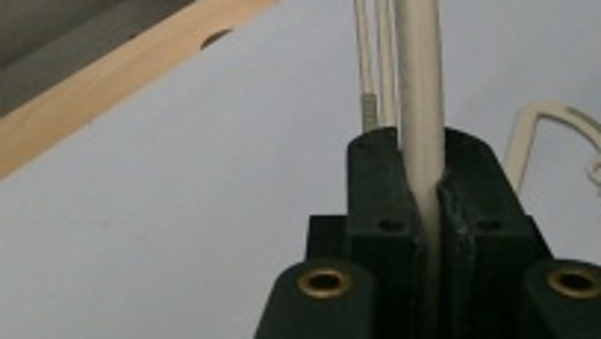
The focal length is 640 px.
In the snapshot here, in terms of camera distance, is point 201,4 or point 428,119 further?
point 201,4

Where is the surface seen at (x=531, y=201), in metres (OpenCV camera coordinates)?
(0.143, 0.020, 0.385)

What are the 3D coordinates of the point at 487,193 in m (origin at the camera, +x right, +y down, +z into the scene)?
(0.026, 0.003, 0.086)

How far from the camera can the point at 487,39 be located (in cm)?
50.0

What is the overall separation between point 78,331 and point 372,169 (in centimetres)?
32.4

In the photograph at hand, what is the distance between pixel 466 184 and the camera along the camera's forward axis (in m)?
0.089

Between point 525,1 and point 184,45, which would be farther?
point 184,45

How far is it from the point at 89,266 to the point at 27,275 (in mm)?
39

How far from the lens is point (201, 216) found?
1.374 ft

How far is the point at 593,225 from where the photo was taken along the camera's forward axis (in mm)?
366

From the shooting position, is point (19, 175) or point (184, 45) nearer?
point (19, 175)

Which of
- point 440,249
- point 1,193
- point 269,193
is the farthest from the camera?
point 1,193

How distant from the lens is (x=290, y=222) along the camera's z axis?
40.5cm

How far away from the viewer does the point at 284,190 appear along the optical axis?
42.4 cm

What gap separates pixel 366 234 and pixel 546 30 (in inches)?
18.62

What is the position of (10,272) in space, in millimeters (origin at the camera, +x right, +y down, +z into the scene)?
(-178, 63, 412)

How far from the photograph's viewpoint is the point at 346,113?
1.527 ft

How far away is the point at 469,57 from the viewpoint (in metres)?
0.488

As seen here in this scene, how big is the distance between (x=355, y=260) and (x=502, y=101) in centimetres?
39.9

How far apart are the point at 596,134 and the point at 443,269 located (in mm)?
372

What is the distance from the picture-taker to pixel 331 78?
496 mm

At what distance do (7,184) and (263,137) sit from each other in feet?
0.602

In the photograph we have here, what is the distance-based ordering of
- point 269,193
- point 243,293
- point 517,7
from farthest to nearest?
point 517,7 > point 269,193 > point 243,293
